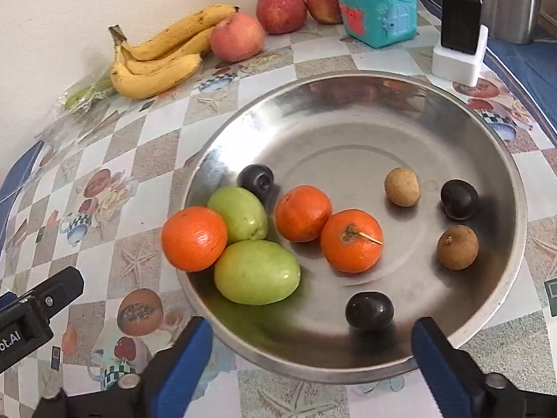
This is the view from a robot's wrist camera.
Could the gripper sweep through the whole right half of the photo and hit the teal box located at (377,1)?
yes
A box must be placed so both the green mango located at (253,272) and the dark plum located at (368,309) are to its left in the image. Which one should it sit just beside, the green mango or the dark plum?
the dark plum
